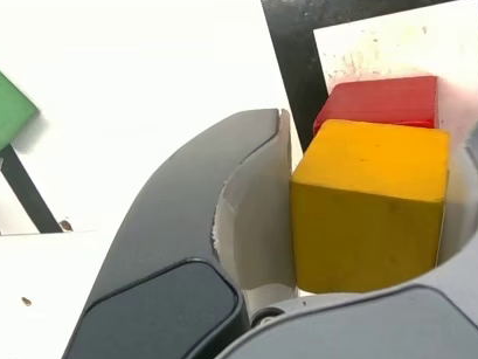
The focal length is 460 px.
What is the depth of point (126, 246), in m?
0.079
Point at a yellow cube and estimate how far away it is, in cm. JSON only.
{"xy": [367, 180], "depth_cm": 11.3}
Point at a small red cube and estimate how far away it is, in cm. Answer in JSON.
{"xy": [388, 101], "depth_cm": 16.1}
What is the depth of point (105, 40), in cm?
20.9
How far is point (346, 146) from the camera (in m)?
0.127
